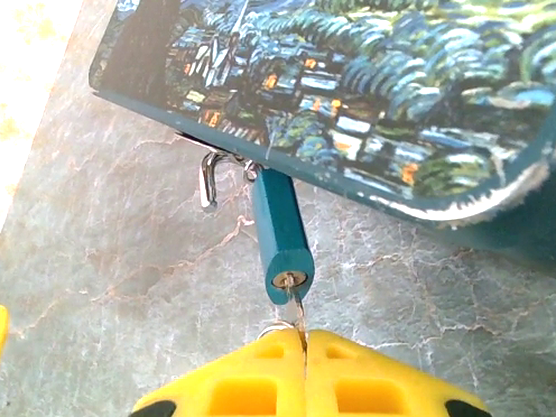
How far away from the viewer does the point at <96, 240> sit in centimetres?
31.7 cm

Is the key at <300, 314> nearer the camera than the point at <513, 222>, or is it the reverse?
the point at <513, 222>

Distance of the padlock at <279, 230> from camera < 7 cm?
no

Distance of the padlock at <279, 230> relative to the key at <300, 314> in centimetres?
2.2 cm

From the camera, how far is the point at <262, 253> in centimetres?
9.7 cm

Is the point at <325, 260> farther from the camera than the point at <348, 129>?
yes

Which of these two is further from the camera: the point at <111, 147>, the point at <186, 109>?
the point at <111, 147>

